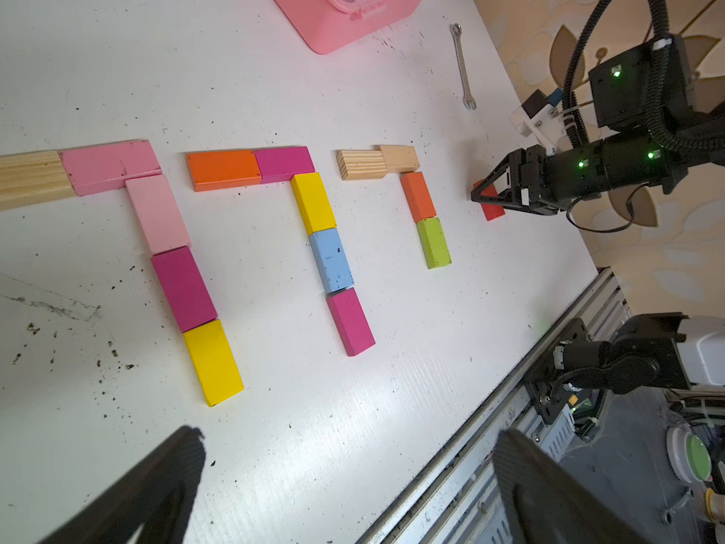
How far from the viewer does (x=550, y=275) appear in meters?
0.536

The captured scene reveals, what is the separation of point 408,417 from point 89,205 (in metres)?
0.342

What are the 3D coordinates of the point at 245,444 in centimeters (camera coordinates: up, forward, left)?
(-13.2, 24.5, 9.6)

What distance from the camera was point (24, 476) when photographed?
18.0cm

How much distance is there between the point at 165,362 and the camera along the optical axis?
229mm

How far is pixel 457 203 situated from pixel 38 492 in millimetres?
492

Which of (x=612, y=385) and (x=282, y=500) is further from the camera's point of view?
(x=612, y=385)

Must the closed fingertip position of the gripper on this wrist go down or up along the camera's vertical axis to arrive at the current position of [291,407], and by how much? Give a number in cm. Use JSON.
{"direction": "down", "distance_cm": 6.3}

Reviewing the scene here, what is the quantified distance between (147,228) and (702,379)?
550 mm

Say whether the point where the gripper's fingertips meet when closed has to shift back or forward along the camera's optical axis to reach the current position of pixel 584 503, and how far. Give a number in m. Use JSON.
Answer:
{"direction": "back", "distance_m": 0.029}

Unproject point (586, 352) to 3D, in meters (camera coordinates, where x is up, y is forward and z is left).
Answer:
(-0.104, 0.431, -0.307)

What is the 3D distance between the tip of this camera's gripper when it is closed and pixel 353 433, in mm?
220

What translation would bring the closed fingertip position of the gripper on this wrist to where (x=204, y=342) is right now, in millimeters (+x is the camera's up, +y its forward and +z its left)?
(-2, 139, 121)

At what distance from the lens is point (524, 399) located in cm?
42.3

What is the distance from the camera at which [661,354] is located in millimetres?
351

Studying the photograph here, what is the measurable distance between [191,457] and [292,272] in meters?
0.219

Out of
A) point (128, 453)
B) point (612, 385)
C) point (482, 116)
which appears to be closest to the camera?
point (128, 453)

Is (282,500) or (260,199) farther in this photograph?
(260,199)

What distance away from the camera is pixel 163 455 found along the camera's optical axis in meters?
0.076

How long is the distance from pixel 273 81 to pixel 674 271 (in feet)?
2.490

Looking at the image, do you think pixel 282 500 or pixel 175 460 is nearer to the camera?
pixel 175 460

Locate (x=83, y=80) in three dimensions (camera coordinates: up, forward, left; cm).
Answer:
(15.1, 24.5, 23.6)

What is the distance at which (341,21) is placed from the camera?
1.139 feet

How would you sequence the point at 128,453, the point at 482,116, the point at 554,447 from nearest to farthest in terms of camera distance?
the point at 128,453, the point at 554,447, the point at 482,116

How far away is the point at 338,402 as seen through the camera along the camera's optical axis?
0.961 feet

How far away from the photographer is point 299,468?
261 millimetres

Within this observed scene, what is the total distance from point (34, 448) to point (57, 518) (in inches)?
1.72
